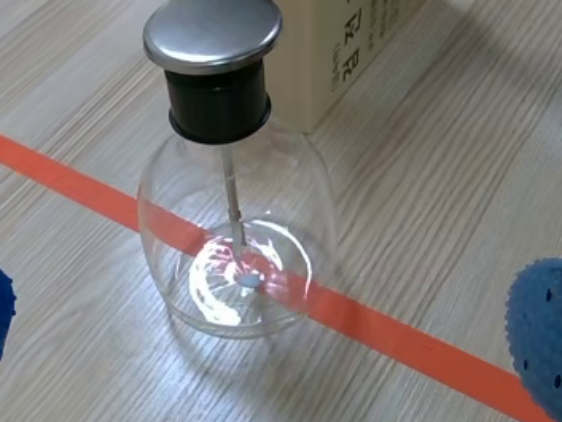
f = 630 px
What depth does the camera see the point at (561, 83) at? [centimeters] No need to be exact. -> 41 centimeters
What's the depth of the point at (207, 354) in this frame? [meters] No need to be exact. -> 0.31 meters
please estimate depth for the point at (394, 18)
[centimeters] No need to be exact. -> 44 centimeters
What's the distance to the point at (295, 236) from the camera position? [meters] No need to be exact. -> 0.28 meters
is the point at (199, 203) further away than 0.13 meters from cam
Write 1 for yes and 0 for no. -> 1
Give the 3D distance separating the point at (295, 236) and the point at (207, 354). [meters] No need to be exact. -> 0.08 meters
